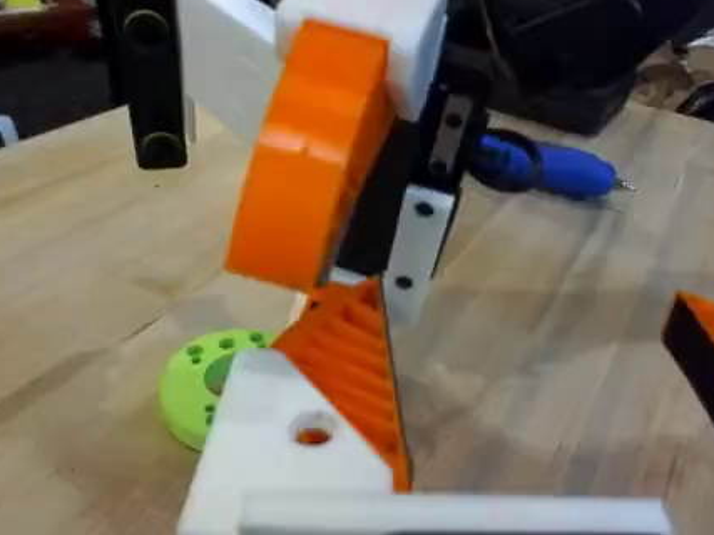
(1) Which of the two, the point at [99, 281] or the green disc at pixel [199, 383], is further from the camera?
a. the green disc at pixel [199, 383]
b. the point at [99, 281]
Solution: b. the point at [99, 281]
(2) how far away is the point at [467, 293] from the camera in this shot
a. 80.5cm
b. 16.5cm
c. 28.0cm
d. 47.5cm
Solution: d. 47.5cm
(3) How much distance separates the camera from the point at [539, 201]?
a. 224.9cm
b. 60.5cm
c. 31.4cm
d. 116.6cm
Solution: b. 60.5cm
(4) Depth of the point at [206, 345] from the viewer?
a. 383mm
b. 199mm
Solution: a. 383mm
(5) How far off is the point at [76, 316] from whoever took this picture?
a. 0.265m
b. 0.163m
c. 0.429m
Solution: c. 0.429m
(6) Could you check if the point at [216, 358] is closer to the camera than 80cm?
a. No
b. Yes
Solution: b. Yes
